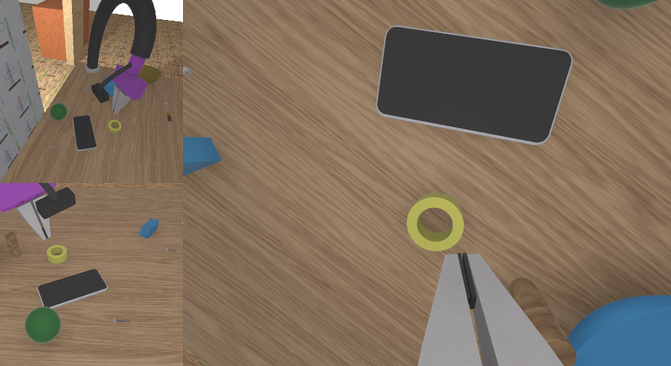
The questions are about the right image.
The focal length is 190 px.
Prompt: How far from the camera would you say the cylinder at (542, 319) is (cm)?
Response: About 14.4 centimeters from the camera.

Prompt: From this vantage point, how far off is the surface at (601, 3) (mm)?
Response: Estimated at 129 millimeters.

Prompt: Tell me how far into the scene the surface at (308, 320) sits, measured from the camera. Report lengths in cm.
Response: The surface at (308, 320) sits about 23.4 centimeters away.

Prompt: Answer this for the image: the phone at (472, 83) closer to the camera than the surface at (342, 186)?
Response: yes

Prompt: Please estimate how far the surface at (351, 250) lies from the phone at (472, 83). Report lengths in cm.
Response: Close to 20.0 centimeters.

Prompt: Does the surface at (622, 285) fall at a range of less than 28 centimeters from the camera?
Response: yes

